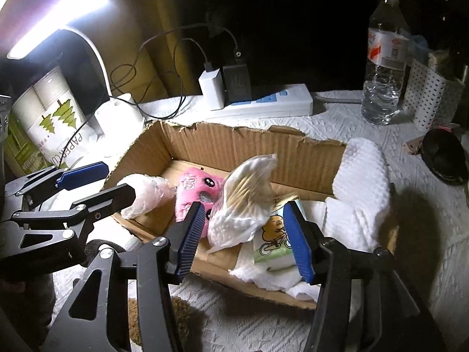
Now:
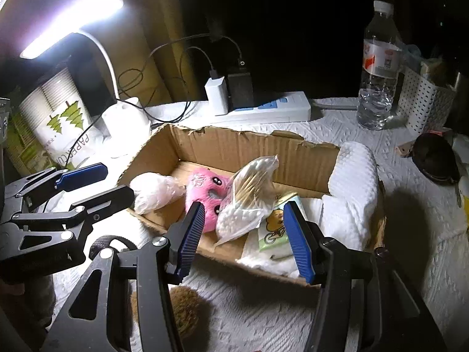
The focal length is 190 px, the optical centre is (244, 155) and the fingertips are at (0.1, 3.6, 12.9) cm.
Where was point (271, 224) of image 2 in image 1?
[267, 232]
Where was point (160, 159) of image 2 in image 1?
[151, 158]
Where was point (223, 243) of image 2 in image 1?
[216, 251]
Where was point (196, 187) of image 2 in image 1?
[186, 189]
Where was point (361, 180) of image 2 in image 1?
[371, 183]
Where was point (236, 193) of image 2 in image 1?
[228, 197]
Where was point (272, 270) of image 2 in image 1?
[268, 285]
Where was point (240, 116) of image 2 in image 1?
[237, 111]
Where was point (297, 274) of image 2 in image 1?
[295, 291]
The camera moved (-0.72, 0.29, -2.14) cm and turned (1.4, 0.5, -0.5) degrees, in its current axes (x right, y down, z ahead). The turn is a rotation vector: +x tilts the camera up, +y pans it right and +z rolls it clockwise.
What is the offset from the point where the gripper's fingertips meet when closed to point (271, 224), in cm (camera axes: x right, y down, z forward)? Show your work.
Match in image 1: (267, 232)
Lens distortion: small
With the camera's turn undone = (267, 232) rotated by (-1.4, -0.5, 0.5) degrees = (265, 238)
Shift in y = 238 − 224 = 14 px
Pixels from centre = 238 − 155 = 83 px
Depth = (focal length × move down − pixels from centre × move ahead) ÷ shift = (190 × 0.29 − 83 × (-2.14)) ÷ 14 = (55.1 − (-177.62)) ÷ 14 = 232.72 ÷ 14 = 16.6 cm
Right of the camera ≈ 2.5 cm
Down from the camera ≈ 6.4 cm
Offset = (right, down, depth) − fingertips = (2.5, 6.4, 16.6) − (0.1, 3.6, 12.9) = (2.4, 2.8, 3.7) cm
Is that point where the fingertips would close? no
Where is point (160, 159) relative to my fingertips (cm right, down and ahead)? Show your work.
Match in image 1: (151, 158)
Lens distortion: too large to triangulate
Depth by eye ≈ 24.5 cm
Right of the camera ≈ -11.5 cm
Down from the camera ≈ 0.6 cm
Offset = (right, down, depth) − fingertips = (-11.5, 0.6, 24.5) − (0.1, 3.6, 12.9) = (-11.6, -3.0, 11.6) cm
Is that point where the fingertips would close? no
